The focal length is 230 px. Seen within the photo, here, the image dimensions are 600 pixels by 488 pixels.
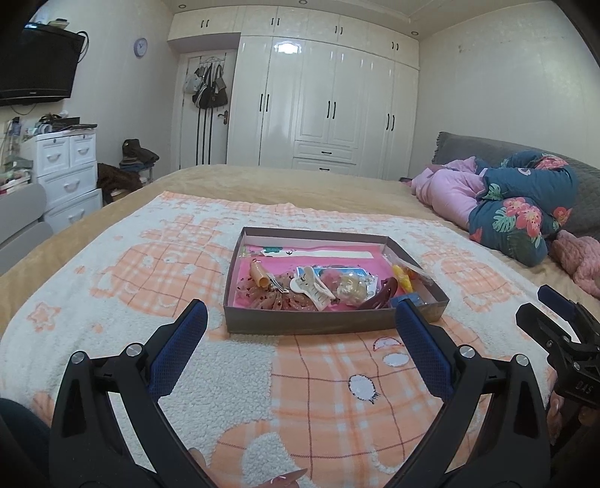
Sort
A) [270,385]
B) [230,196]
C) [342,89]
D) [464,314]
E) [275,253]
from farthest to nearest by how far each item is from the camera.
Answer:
[342,89], [230,196], [275,253], [464,314], [270,385]

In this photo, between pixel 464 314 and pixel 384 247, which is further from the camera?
pixel 384 247

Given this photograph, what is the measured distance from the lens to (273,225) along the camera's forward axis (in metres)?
0.55

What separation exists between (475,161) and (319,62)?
2073mm

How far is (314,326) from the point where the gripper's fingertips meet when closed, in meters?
0.13

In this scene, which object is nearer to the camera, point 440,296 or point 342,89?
point 440,296

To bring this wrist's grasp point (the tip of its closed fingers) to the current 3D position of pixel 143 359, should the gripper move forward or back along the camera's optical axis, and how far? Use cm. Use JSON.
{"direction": "back", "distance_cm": 7.4}

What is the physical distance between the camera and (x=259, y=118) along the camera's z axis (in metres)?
2.40

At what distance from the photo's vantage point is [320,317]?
9.43 inches

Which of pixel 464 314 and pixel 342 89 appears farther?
pixel 342 89

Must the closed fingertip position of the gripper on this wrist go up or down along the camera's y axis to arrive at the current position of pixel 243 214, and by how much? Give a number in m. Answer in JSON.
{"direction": "up", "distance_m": 0.099}

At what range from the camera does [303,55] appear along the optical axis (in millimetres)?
2120

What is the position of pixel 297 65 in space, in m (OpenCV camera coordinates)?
(-0.021, -2.051, 2.174)

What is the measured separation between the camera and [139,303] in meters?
0.24

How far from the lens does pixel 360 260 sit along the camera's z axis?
0.43 meters

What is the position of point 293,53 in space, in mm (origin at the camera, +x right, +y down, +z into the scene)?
(-70, -2200, 2100)

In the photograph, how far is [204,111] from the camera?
8.823 ft

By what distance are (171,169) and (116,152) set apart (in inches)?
55.21

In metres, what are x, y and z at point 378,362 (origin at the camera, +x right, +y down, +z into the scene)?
(0.085, 0.133, 0.214)

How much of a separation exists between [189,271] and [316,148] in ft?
8.48

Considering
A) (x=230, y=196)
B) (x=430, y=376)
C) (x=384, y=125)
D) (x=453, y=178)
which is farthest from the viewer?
(x=384, y=125)

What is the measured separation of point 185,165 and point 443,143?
3317 millimetres

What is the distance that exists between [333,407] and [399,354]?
109mm

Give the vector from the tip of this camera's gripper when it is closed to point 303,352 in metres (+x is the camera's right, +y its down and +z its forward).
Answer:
(0.005, 0.085, 0.094)

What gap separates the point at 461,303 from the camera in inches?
12.32

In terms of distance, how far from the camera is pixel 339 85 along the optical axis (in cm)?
231.1

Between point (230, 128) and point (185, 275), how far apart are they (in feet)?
8.44
